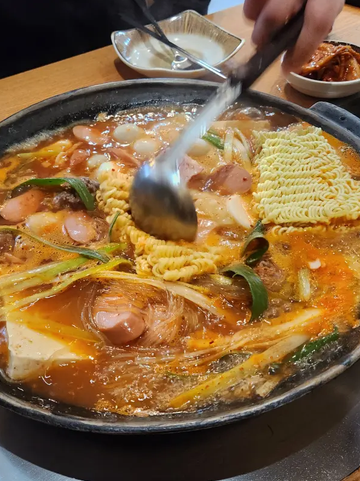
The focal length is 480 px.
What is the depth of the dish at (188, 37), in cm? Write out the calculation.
Edge pixels: (126, 65), (233, 34)
True size ≈ 12.8 cm
Apparent size = √((233 − 126)² + (65 − 34)²) = 111 px
Depth = focal length × true size ÷ apparent size = 480 × 12.8 ÷ 111 = 55.4 cm
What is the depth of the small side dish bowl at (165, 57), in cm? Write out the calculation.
Edge pixels: (111, 40), (244, 43)
True size ≈ 15.3 cm
Apparent size = √((244 − 111)² + (43 − 40)²) = 133 px
Depth = focal length × true size ÷ apparent size = 480 × 15.3 ÷ 133 = 55.2 cm
